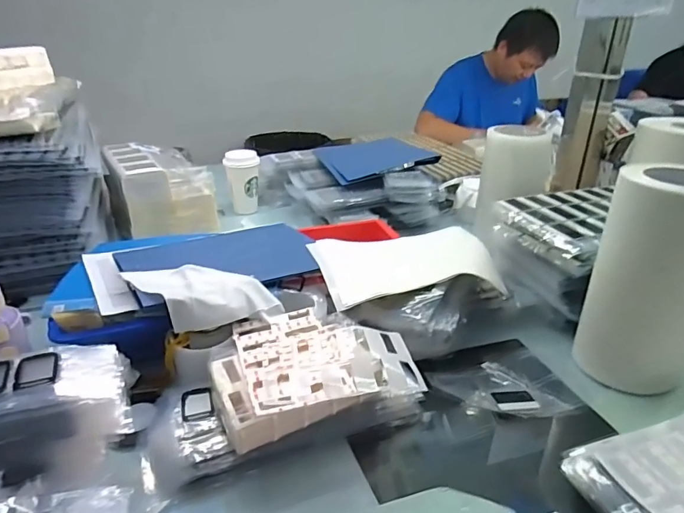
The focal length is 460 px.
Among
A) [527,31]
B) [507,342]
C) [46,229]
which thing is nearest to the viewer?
[507,342]

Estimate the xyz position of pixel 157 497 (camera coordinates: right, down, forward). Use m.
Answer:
(-0.189, 0.247, 0.475)

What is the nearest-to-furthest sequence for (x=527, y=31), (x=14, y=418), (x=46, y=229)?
(x=14, y=418), (x=46, y=229), (x=527, y=31)

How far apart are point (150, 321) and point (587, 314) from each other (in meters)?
0.608

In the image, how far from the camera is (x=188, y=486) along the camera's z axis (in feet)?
1.601

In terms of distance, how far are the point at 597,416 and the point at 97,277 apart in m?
0.722

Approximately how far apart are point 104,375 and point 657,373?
26.91 inches

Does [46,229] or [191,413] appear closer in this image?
[191,413]

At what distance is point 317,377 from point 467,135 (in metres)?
1.512

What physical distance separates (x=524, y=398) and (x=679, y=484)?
190mm

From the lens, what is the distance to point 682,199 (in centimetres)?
52.7

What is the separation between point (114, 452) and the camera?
52.3 centimetres

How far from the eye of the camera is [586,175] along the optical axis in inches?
41.04

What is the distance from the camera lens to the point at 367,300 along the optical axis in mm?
656

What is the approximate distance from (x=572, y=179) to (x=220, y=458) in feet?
3.046

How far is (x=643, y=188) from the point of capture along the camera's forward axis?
54.6cm

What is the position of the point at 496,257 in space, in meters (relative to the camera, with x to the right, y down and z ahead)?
(0.283, 0.002, 0.853)

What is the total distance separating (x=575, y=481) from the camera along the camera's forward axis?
0.475 metres

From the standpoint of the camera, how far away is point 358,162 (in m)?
1.182

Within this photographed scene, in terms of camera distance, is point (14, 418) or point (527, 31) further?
point (527, 31)

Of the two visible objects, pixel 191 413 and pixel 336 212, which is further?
pixel 336 212

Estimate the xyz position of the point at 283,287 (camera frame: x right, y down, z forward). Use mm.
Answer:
(-85, 45, 675)

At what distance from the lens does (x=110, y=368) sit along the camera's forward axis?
0.492m
